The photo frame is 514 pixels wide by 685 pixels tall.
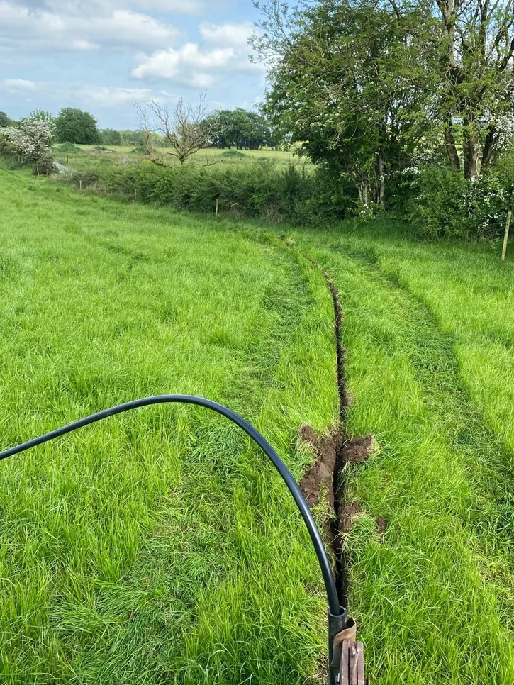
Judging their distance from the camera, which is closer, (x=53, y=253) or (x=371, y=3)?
(x=53, y=253)

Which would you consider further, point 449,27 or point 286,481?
point 449,27

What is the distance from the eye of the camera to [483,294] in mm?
7704

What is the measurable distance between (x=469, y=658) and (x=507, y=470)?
65.9 inches

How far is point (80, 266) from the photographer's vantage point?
342 inches

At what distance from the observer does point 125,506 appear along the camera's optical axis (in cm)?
284

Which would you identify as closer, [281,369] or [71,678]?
[71,678]

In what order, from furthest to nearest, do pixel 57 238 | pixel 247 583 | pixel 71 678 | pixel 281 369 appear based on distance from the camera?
pixel 57 238, pixel 281 369, pixel 247 583, pixel 71 678

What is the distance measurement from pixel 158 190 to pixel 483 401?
2213cm

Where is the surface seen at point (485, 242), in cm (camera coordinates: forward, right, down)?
(1177, 581, -253)

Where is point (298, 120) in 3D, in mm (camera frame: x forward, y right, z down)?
(14505, 1284, -6925)

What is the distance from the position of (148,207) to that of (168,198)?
1.08 m

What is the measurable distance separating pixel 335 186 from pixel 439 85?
210 inches

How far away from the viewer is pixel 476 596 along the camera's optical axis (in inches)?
88.9

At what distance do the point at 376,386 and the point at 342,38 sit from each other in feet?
42.0

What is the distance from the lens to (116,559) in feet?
8.23

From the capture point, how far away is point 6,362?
462 cm

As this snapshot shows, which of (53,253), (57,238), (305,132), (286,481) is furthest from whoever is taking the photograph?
(305,132)

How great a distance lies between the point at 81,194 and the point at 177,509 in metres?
27.4

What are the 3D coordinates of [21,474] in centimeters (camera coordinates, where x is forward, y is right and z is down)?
(303, -151, 84)

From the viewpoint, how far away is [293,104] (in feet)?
51.0

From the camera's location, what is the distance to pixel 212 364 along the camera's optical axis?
4817mm

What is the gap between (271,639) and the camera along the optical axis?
2.09 meters
